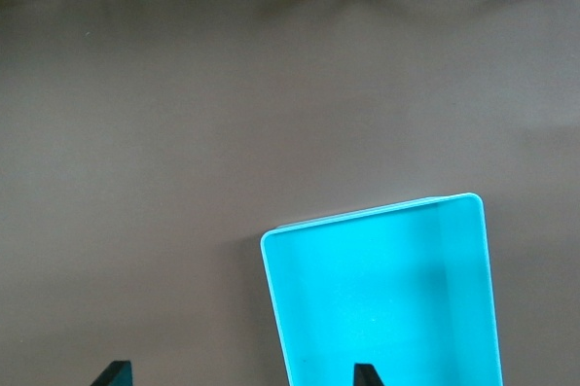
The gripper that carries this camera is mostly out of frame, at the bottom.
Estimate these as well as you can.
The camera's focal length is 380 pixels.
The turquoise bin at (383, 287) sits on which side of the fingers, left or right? Right
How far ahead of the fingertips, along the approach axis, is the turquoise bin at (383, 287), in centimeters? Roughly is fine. 35 cm
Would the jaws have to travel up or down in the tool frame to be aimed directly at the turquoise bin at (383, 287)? Down
